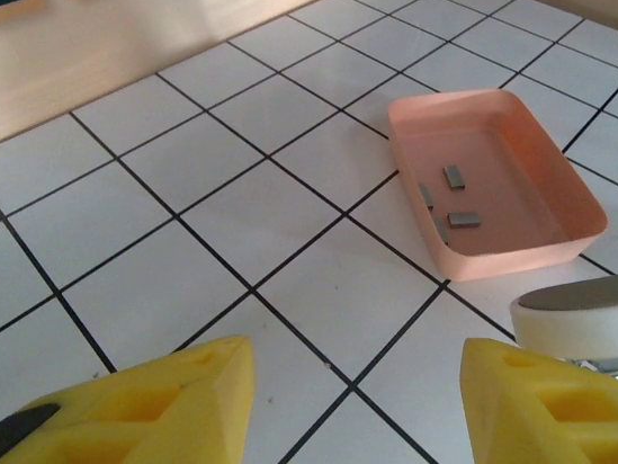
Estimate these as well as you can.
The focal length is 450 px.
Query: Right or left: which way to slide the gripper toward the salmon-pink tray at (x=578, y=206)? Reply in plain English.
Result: Measured against the claw, the salmon-pink tray at (x=578, y=206) lies right.
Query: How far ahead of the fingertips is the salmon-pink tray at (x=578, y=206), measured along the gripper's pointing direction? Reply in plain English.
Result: Looking down the gripper's axis, the fingertips are behind the salmon-pink tray at (x=578, y=206) by 9.5 in.
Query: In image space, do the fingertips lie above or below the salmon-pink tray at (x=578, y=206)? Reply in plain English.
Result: The fingertips appear below the salmon-pink tray at (x=578, y=206) in the image.
